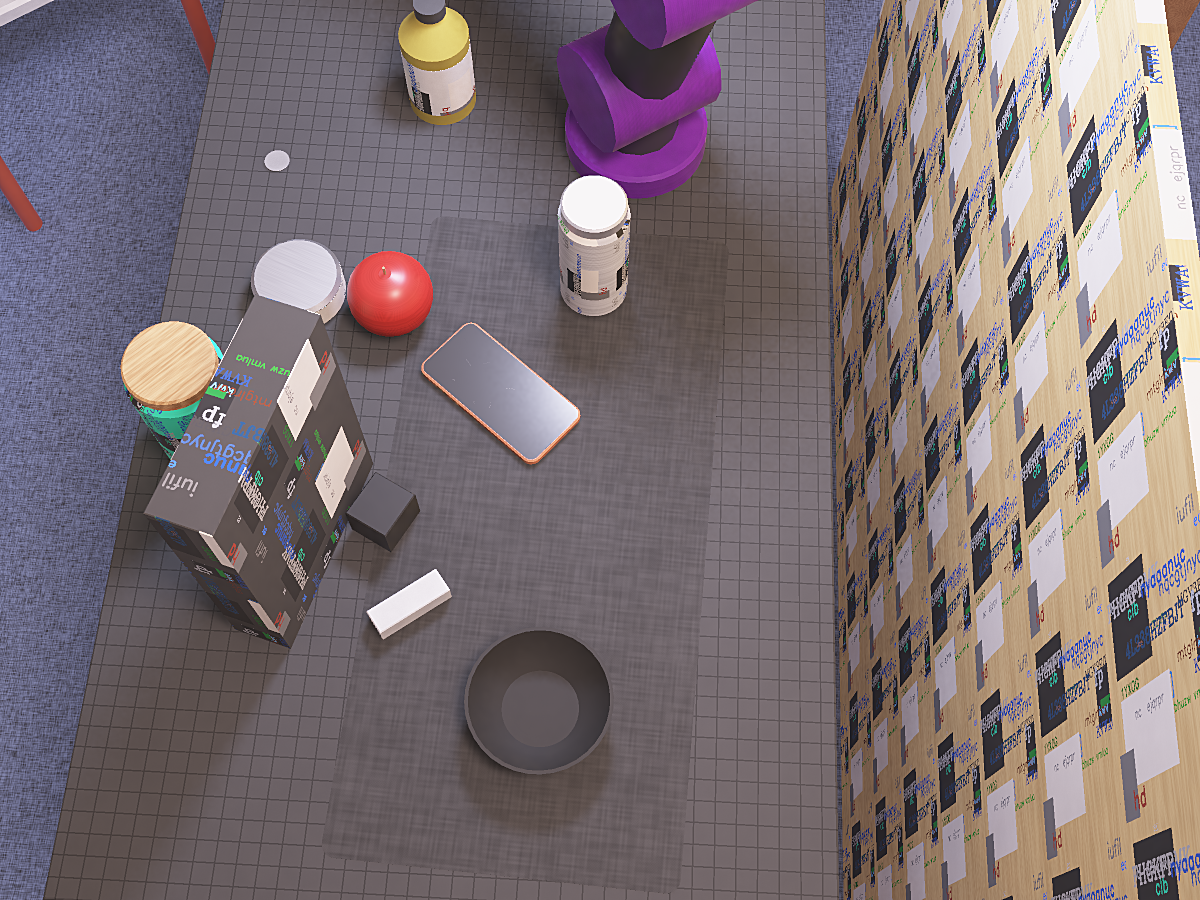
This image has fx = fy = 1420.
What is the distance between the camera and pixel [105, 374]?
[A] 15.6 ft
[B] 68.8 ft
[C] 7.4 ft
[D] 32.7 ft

[C]

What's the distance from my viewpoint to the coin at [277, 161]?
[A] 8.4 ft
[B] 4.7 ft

[B]

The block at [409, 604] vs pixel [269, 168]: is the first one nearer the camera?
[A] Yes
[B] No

[A]

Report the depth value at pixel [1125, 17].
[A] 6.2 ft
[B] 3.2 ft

[B]

